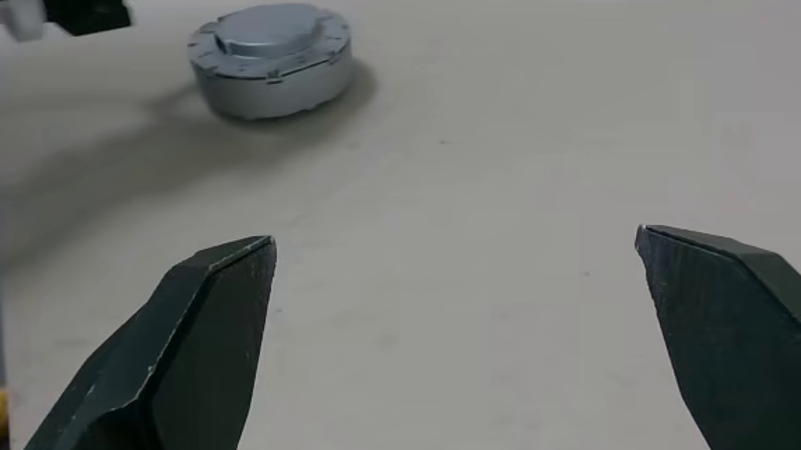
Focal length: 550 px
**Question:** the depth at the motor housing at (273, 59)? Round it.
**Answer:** ~29 cm.

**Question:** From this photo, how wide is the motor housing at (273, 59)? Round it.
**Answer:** ~9 cm.

